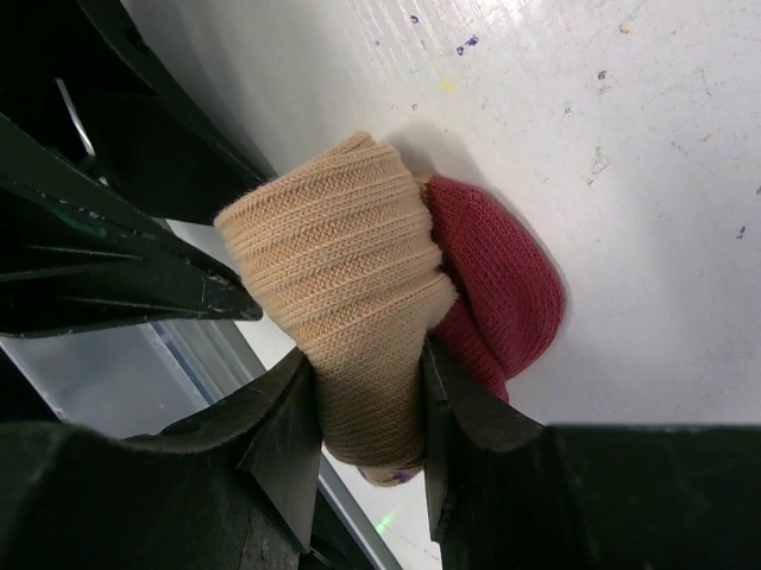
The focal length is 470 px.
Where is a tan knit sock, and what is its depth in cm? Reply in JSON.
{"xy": [331, 248], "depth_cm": 10.7}
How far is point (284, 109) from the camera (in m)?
0.158
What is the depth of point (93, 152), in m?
0.168
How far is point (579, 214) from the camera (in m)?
0.121
